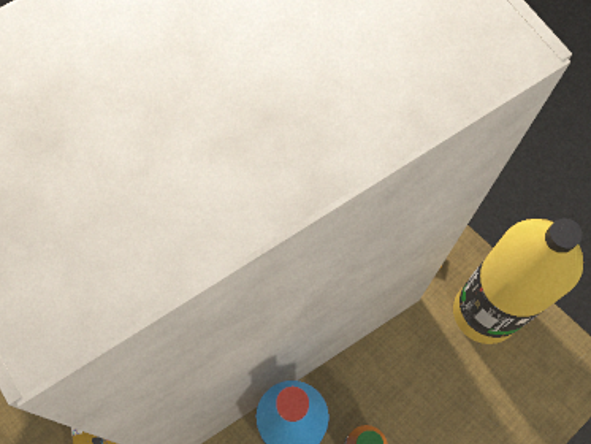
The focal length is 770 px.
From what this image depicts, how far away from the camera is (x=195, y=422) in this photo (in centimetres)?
80.4

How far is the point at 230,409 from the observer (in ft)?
2.863

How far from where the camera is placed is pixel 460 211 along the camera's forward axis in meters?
0.684

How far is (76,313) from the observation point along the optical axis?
0.430 metres

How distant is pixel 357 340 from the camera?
1008mm

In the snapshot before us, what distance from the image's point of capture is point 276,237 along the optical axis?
0.446 meters

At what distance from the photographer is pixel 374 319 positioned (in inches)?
37.02

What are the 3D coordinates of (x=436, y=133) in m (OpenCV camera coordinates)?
(0.085, -0.053, 0.470)

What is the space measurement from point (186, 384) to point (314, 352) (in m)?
0.287

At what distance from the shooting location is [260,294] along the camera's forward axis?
0.516 m

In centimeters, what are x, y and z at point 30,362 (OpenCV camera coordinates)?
(-14.7, 7.8, 42.0)

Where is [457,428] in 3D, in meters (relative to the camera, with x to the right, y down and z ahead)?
(0.205, 0.263, 0.978)

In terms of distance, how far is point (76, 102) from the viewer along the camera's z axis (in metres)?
0.476

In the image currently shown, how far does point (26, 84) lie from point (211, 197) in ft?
0.465
